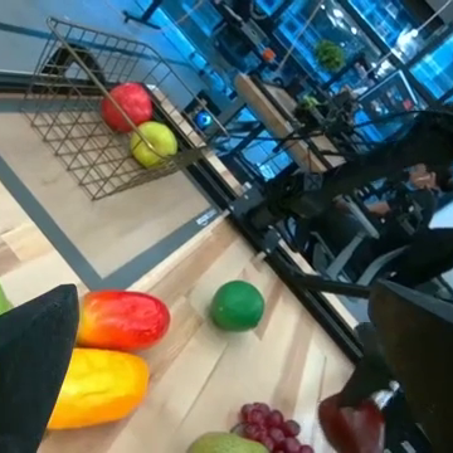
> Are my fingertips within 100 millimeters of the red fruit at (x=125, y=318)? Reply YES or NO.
NO
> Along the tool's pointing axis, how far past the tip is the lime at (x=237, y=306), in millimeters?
372 millimeters
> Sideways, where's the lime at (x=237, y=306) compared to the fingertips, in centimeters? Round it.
right by 5 centimeters
